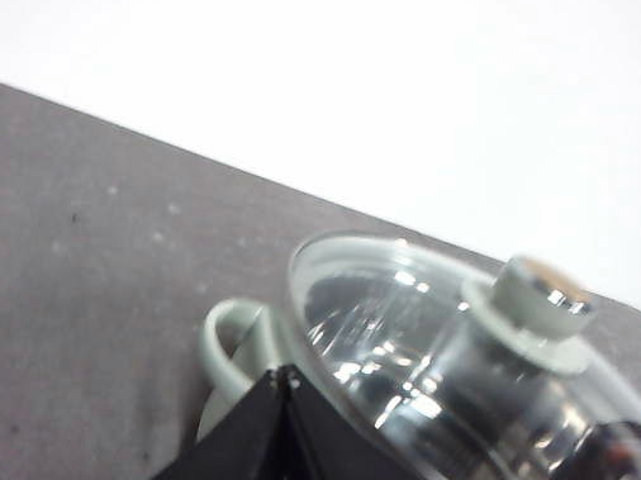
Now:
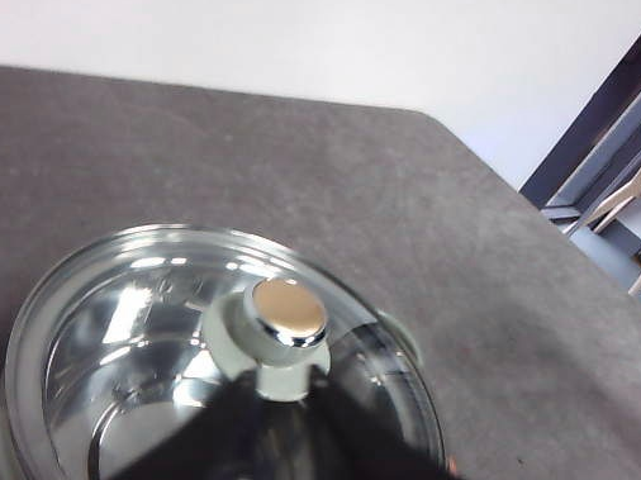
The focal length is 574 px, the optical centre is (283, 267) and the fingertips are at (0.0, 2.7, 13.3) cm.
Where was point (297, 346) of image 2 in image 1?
[564, 308]
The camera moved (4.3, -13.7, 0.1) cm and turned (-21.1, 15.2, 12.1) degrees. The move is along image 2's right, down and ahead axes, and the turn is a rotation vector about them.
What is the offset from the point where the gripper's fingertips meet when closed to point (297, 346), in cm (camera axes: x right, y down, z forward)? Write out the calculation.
In image 1: (564, 308)
Lens distortion: small
Without the rotation = (564, 308) rotated by (21.1, -15.2, -12.1) degrees = (383, 54)
Disparity in y = 54 - 346 = -292 px
Pixels from centre = 54 - 267 = -213 px
Depth = (focal length × move down - pixels from centre × move ahead) / disparity = (574 × (-13.7) - (-213) × 0.1) / (-292) = (-7863.8 - (-21.3)) / (-292) = -7842.5 / (-292) = 26.9 cm
Right of the camera = (x - centre x) × depth / focal length = (297 - 283) × 26.9 / 574 = 0.7 cm
Down from the camera = (y - centre y) × depth / focal length = (346 - 267) × 26.9 / 574 = 3.7 cm
From the fingertips = (right, down, depth) - fingertips = (0.7, 3.7, 26.9) - (0.0, 2.7, 13.3) = (0.7, 1.0, 13.6) cm
Would the fingertips close on that exact spot? no
